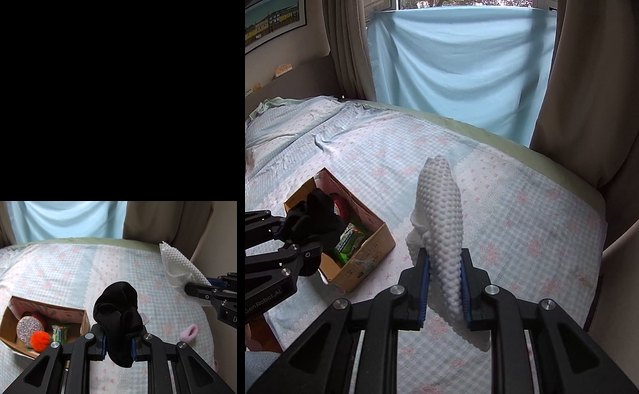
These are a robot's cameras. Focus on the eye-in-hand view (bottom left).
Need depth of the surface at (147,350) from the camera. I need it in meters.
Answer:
about 0.074 m
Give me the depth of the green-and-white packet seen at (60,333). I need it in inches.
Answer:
about 11.8 in
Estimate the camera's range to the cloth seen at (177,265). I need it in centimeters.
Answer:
about 13.2 cm
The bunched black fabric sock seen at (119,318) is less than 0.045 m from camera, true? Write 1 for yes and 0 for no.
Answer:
0
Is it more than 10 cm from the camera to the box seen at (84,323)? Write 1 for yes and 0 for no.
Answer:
1
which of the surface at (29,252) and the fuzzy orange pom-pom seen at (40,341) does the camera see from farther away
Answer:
the surface at (29,252)
